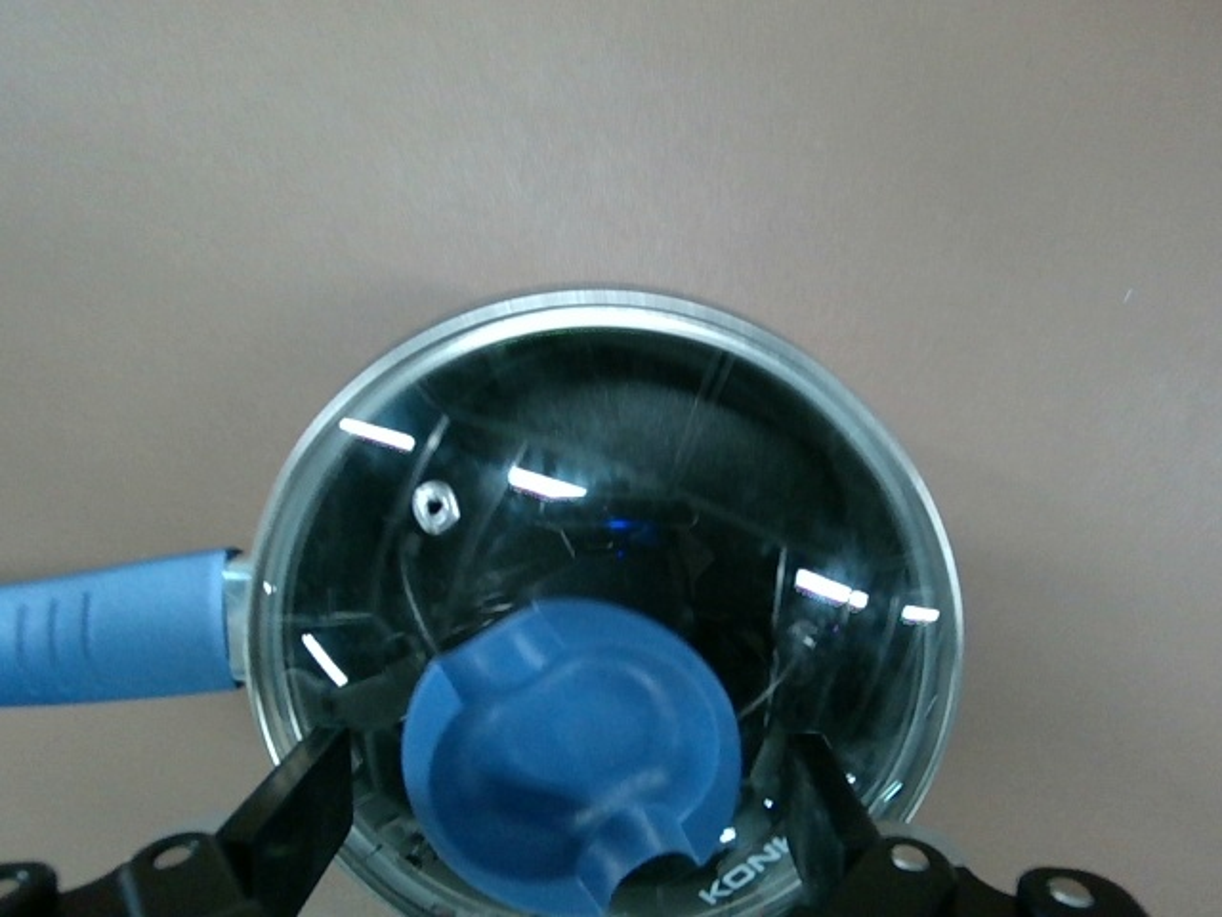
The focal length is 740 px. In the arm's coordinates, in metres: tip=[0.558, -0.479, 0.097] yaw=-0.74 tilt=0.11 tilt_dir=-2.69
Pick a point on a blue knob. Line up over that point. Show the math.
Blue knob: at (569, 767)
Where the gripper would land: (570, 746)
Error right in the image: about 0.003 m
Error up in the image: about 0.013 m (measured in the arm's xy plane; from this camera angle, the point appears below the landing spot)
Image right, in the arm's axes = (cos(yaw), sin(yaw)) = (cos(-0.74), sin(-0.74)) = (0.738, -0.674)
Image up, in the arm's axes = (-sin(yaw), cos(yaw)) = (0.674, 0.738)
Move = error right * image right + error up * image up = 0.003 * (0.738, -0.674) + 0.013 * (0.674, 0.738) = (0.011, 0.008) m
Goal = tip + move = (0.558, -0.479) + (0.011, 0.008) = (0.569, -0.471) m
Distance to move = sqrt(0.011^2 + 0.008^2) = 0.014 m
Already lined up (within 0.02 m)? 0.014 < 0.02, so yes
